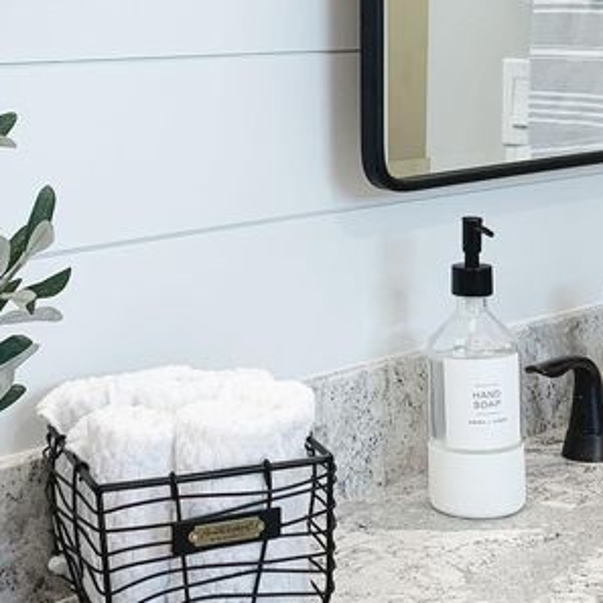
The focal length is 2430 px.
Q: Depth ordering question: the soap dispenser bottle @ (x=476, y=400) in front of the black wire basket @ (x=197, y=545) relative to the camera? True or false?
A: False
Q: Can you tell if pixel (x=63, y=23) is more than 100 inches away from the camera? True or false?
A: False
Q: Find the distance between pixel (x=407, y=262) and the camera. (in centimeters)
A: 190.3 centimeters
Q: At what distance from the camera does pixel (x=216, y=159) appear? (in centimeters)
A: 175.3 centimeters
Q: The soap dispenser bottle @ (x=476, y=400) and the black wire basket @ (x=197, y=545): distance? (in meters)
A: 0.313 meters
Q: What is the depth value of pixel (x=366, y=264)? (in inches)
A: 73.5 inches
